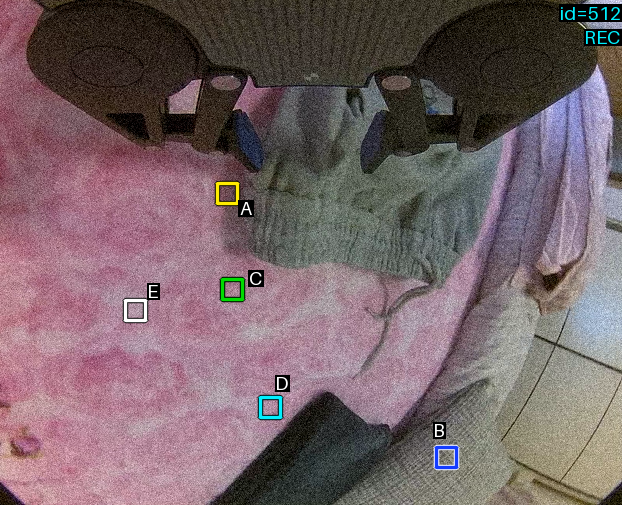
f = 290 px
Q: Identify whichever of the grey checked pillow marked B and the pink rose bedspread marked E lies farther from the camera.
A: grey checked pillow
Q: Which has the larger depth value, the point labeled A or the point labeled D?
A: point labeled D
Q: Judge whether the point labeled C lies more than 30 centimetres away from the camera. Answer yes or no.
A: No
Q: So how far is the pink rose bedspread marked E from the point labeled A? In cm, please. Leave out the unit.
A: 10.7
